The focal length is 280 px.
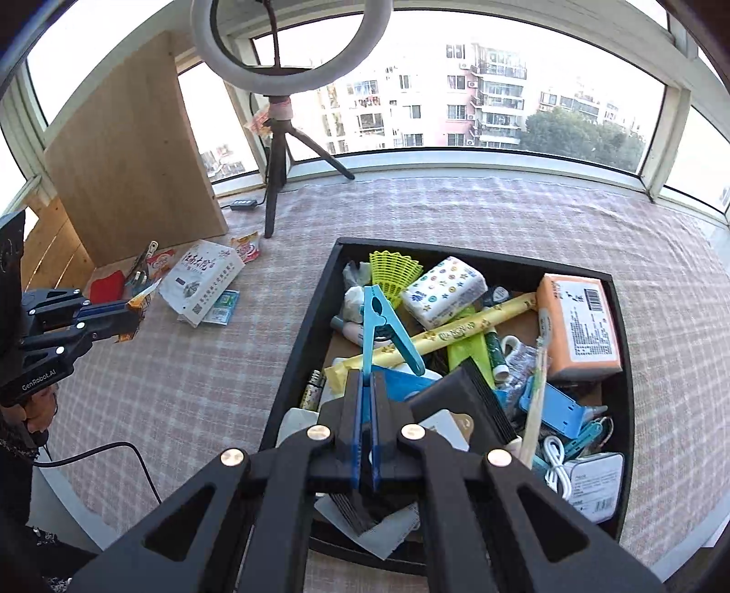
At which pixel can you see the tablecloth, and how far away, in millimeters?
(192, 365), 317 millimeters

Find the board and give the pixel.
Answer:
(132,151)

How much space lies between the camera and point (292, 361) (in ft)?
0.829

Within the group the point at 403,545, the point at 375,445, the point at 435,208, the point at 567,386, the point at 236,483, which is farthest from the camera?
the point at 435,208

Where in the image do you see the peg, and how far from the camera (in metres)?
[383, 324], 0.134 metres

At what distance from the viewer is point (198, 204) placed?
1.326ft

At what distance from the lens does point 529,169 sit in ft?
1.416

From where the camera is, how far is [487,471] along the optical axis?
2.37 inches

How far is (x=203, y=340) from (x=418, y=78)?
53.0 centimetres

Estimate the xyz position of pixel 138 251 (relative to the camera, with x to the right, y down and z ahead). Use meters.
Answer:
(-0.523, -0.123, 0.484)

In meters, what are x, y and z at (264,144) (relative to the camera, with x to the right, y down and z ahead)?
(-0.181, -0.286, 0.421)

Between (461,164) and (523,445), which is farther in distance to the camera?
(461,164)

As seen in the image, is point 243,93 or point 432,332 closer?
point 432,332

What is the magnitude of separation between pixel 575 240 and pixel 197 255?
0.582 meters

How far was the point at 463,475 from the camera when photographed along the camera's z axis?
0.063 m

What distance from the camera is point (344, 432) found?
0.260 ft

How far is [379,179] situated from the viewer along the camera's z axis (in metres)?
0.461

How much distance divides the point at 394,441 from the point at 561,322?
9.33 inches

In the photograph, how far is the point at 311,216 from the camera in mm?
435

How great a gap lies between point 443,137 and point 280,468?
55.1 centimetres
